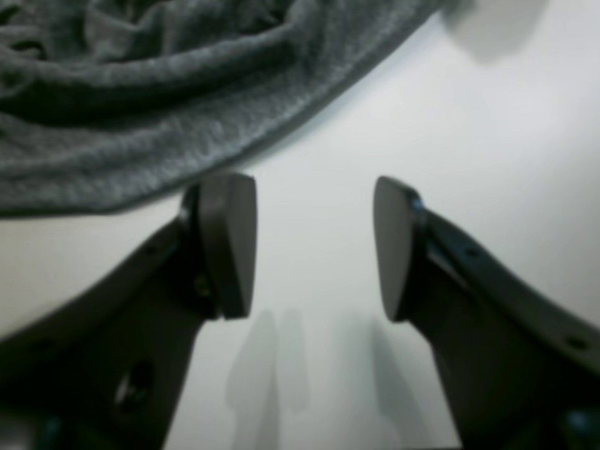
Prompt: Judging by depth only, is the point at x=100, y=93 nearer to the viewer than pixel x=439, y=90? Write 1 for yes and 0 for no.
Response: 1

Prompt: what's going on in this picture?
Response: two black gripper fingers are held open over a pale, slightly shiny surface, with some crumpled cloth at the upper left.

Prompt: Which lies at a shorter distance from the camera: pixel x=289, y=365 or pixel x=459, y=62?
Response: Pixel x=289, y=365.

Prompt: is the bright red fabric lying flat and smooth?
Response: no, the fabric is dark grey and it's bunched up in folds.

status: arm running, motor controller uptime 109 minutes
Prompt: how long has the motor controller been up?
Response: it's been up for 109 minutes.

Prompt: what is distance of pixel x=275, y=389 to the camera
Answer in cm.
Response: 17.7 cm.

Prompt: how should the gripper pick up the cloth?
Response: pinch a raised fold and lift gently

